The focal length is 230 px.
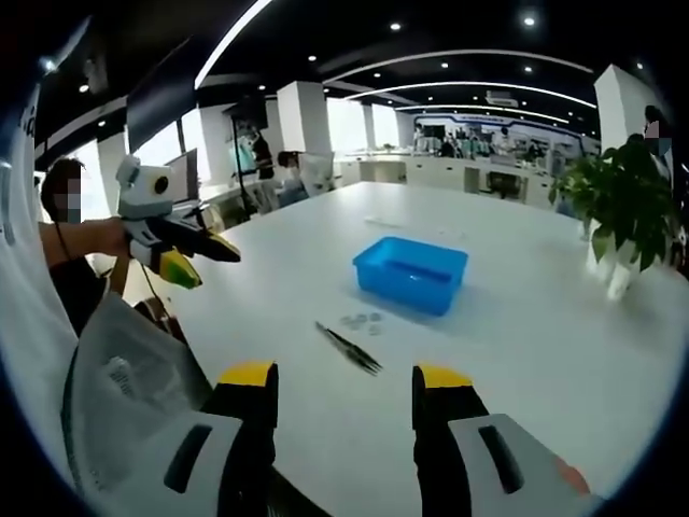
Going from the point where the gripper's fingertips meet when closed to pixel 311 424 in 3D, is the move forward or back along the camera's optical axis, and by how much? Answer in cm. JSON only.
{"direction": "forward", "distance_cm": 6.0}

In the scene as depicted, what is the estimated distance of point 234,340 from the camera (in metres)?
0.30

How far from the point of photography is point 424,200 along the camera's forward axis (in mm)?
850

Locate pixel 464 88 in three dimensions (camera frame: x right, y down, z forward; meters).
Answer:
(2.666, -3.939, 3.489)

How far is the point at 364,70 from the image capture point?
3.13 m

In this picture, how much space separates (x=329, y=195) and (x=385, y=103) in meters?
5.54

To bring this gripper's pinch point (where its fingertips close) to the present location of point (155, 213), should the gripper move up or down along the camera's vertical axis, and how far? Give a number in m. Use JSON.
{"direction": "up", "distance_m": 0.122}

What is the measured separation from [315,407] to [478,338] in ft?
0.72

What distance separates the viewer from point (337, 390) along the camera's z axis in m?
0.22

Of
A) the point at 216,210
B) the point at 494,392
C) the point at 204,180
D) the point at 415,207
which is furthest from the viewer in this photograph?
the point at 204,180

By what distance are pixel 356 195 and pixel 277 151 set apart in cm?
374.5

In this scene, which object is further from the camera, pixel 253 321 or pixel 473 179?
pixel 473 179

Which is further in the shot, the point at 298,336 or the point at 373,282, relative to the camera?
the point at 373,282

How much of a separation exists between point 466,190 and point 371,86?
11.863 ft

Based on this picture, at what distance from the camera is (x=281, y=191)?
251.5 centimetres

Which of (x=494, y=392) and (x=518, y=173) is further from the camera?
(x=518, y=173)

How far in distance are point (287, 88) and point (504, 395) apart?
15.450ft

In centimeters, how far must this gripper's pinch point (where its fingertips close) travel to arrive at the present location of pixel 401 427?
12.0

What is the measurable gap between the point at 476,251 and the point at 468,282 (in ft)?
0.45

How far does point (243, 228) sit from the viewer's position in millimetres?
765

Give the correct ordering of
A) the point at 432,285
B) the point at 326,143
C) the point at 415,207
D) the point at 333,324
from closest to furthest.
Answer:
the point at 432,285
the point at 333,324
the point at 415,207
the point at 326,143

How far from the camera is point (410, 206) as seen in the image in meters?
0.79

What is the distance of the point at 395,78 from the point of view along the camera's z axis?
3.51m

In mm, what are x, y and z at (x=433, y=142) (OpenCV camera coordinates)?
(1835, -2547, 4095)

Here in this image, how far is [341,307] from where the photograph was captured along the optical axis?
0.35 meters

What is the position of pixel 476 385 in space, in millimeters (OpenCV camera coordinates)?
(145, 137, 197)

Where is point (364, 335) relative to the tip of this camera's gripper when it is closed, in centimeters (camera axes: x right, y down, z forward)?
(1.9, 3.6, 16.7)
